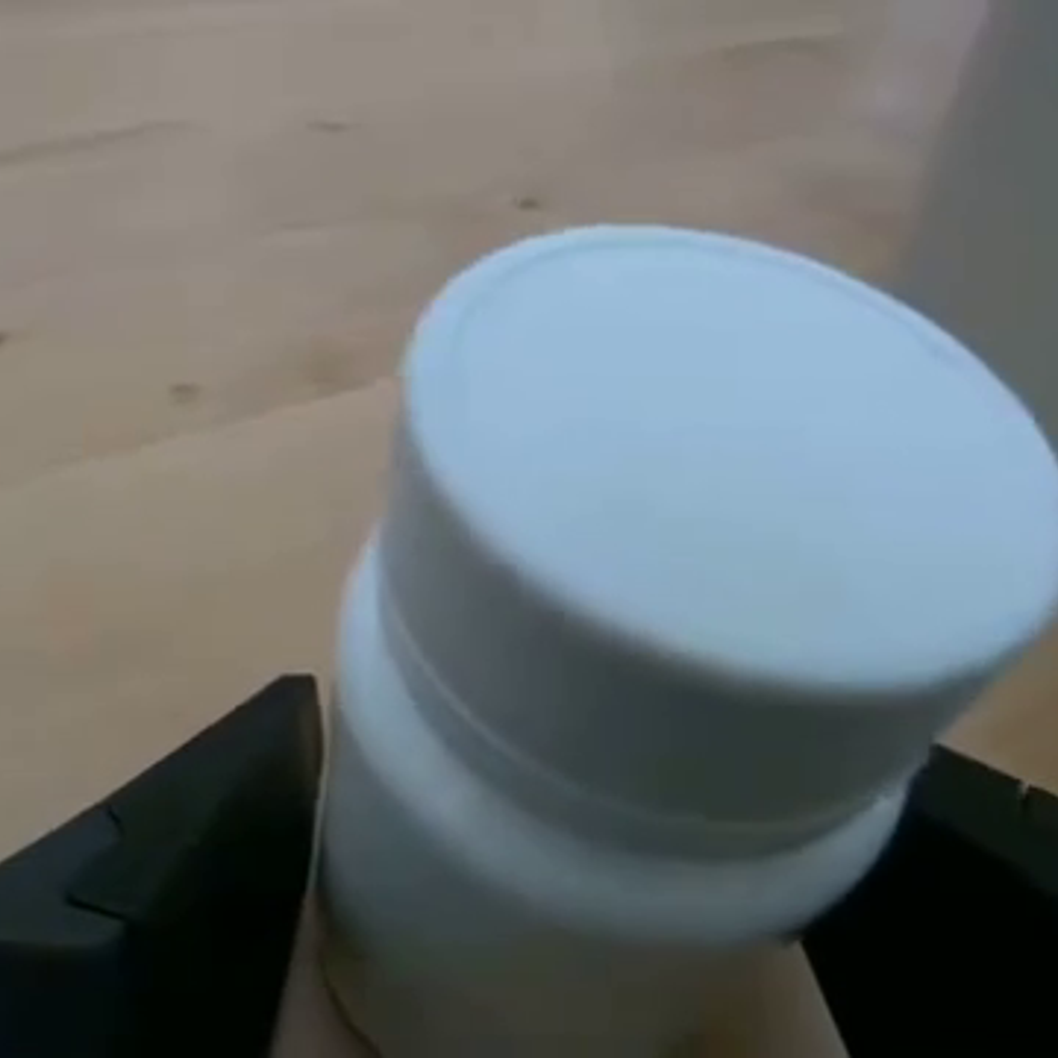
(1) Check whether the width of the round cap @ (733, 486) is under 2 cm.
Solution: Nope.
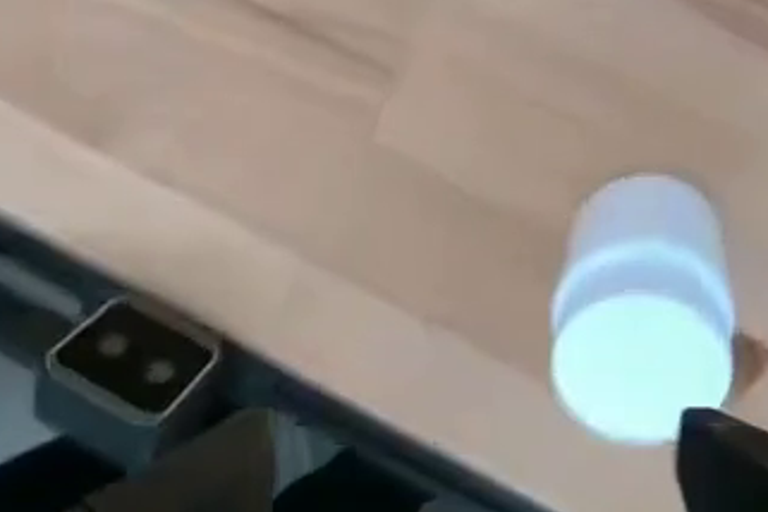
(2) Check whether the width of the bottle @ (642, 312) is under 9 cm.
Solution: Yep.
